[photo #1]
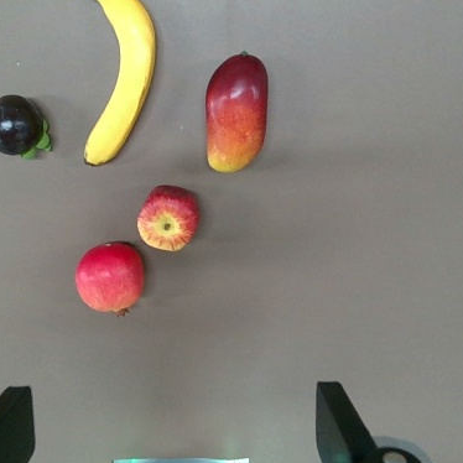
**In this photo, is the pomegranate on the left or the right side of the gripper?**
left

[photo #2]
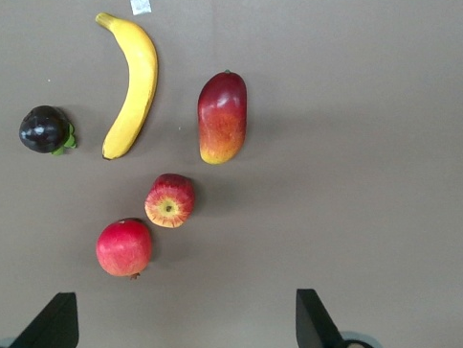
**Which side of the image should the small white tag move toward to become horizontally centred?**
right

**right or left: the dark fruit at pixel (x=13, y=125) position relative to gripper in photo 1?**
left

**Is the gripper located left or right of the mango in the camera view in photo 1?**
left

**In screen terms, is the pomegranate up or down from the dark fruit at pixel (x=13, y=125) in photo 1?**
down

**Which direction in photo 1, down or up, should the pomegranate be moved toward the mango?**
up

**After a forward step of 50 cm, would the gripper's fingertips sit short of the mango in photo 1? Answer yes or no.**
no

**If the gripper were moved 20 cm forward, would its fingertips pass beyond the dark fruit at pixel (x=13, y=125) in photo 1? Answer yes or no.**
no

